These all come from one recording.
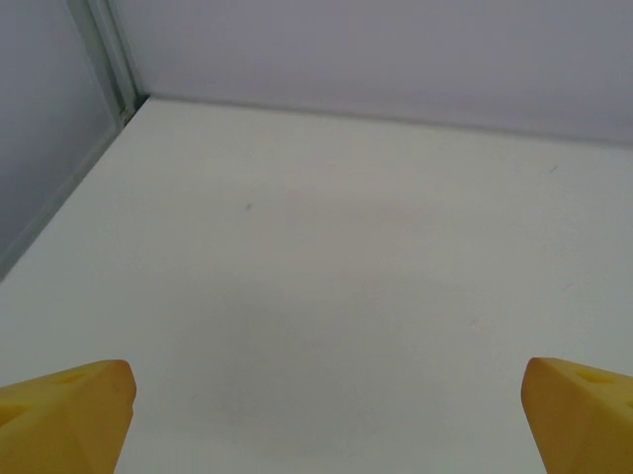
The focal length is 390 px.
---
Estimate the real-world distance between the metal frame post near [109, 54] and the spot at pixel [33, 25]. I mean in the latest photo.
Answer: Approx. 8.0 cm.
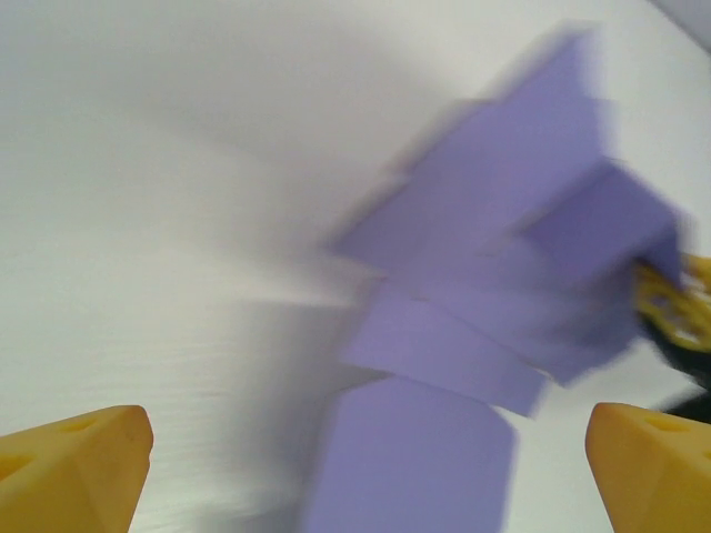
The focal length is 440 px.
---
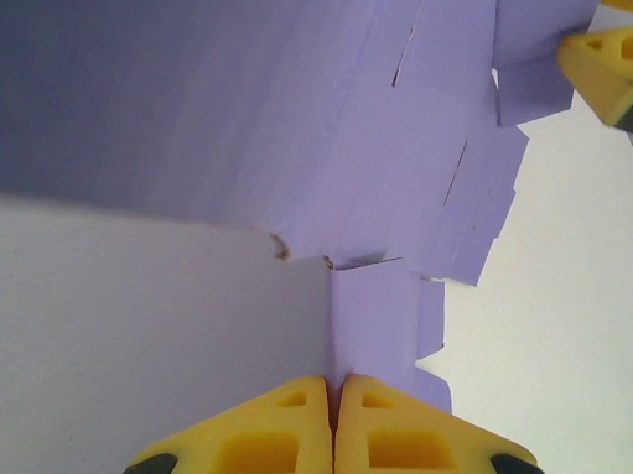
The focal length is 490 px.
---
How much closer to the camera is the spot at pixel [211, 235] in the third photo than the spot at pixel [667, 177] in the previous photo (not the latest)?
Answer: 31.5 cm.
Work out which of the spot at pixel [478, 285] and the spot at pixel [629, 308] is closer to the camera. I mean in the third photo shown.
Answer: The spot at pixel [478, 285].
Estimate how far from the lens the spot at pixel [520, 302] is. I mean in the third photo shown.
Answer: Approx. 31.6 cm.
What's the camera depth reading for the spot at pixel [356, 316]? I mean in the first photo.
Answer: Approx. 26.0 cm.
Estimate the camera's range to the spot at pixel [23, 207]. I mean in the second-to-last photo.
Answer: Approx. 17.4 cm.
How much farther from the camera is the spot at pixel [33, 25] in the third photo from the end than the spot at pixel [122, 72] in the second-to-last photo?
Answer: 10.6 cm.
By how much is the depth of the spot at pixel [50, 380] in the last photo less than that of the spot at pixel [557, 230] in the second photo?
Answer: 4.6 cm.
